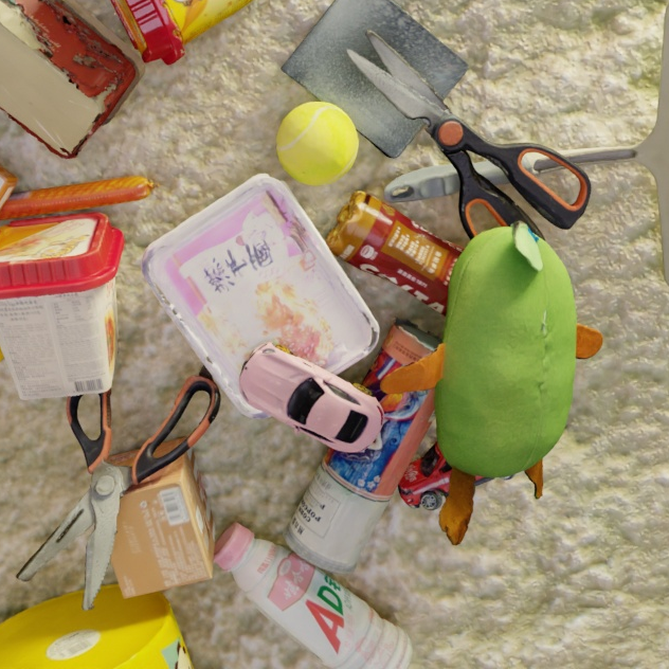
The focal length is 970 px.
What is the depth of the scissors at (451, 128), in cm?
75.3
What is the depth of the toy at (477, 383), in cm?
74.6
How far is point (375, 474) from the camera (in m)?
0.79
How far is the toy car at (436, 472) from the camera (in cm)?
84.2
